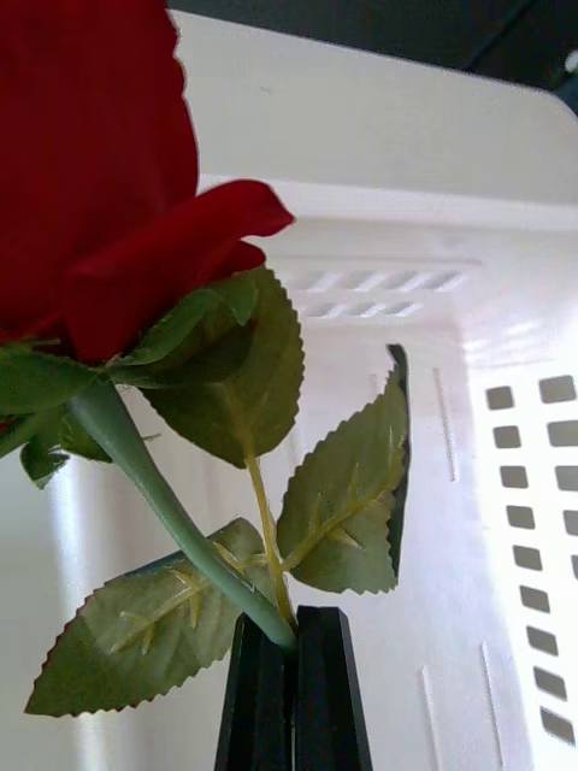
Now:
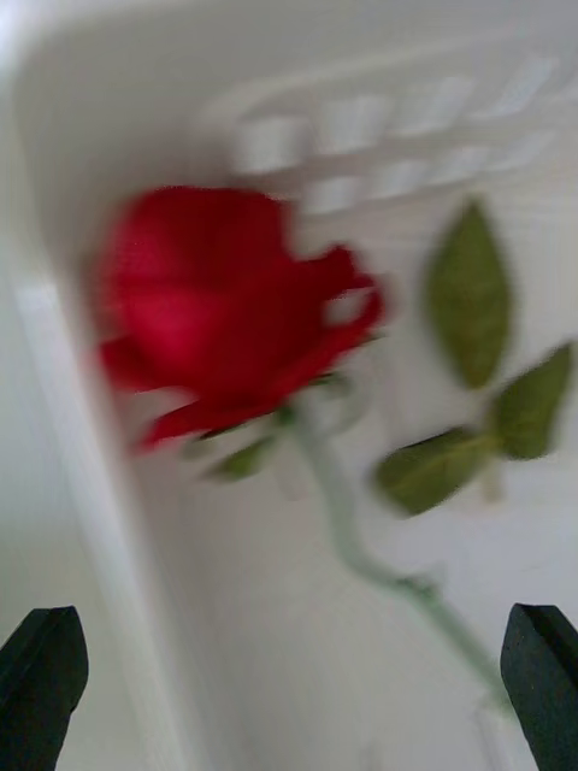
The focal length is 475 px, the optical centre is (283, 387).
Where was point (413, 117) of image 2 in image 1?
[353, 284]
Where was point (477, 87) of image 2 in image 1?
[392, 277]
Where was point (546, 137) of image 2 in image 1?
[422, 307]
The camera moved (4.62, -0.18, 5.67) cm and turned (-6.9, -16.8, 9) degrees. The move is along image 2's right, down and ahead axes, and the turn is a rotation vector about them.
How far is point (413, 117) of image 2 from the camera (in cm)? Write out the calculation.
Same point in image 1: (353, 284)
Lens distortion: small
Corrected for the turn = (353, 284) rotated by (6.9, 16.8, -9) degrees = (487, 187)
Disparity in x = 487 - 413 = 74 px
Pixels from centre = 487 - 283 = 204 px
Depth = (focal length * move right - pixels from centre * move ahead) / disparity = (475 * 4.62 - 204 * 5.67) / 74 = (2194.5 - 1156.68) / 74 = 1037.82 / 74 = 14.0 cm
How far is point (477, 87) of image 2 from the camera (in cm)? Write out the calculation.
Same point in image 1: (392, 277)
Lens distortion: small
Corrected for the turn = (392, 277) rotated by (6.9, 16.8, -9) degrees = (534, 167)
Disparity in y = 167 - 87 = 80 px
Pixels from centre = 167 - 387 = -220 px
Depth = (focal length * move down - pixels from centre * move ahead) / disparity = (475 * (-0.18) - (-220) * 5.67) / 80 = (-85.5 - (-1247.4)) / 80 = 1161.9 / 80 = 14.5 cm
